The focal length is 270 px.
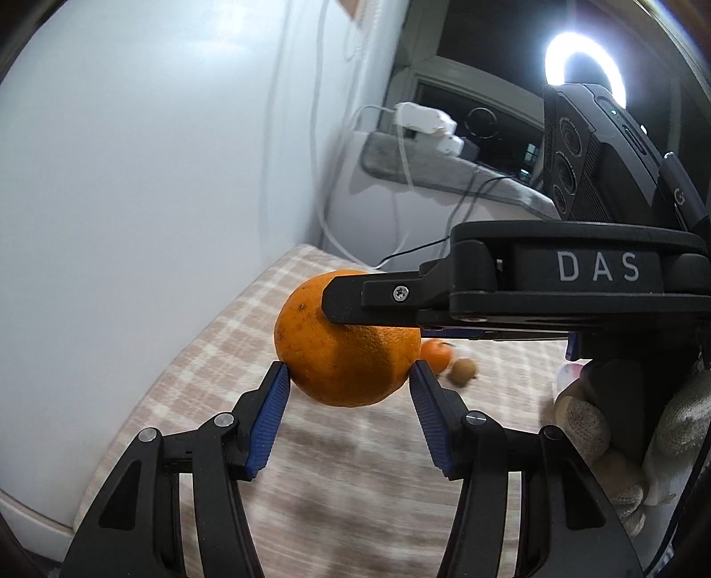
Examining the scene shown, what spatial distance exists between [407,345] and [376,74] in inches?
24.67

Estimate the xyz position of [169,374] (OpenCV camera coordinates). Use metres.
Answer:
(-0.155, 0.068, 0.191)

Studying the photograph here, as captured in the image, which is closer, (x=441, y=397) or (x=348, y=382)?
(x=441, y=397)

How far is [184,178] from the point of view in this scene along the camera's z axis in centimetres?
15.9

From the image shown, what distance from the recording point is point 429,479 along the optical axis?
0.165 meters

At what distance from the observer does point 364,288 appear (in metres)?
0.090

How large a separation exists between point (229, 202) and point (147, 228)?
0.317ft

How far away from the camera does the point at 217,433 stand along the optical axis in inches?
2.66

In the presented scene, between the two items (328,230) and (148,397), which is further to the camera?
(328,230)

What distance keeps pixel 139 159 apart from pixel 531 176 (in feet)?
4.575

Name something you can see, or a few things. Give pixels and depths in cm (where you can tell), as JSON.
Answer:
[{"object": "checked cloth", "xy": [355, 467], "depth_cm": 16.7}, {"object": "ring light", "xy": [586, 58]}, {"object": "large orange", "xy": [347, 355], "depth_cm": 10.9}]

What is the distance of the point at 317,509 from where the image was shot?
0.444 feet

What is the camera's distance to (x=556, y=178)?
0.332 feet

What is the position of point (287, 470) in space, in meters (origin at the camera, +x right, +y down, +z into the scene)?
(-0.042, 0.119, 0.155)

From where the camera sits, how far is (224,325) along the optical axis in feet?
0.843

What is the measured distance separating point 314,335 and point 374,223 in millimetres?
449

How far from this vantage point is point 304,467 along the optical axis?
15.9 cm

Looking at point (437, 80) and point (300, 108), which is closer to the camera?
point (300, 108)
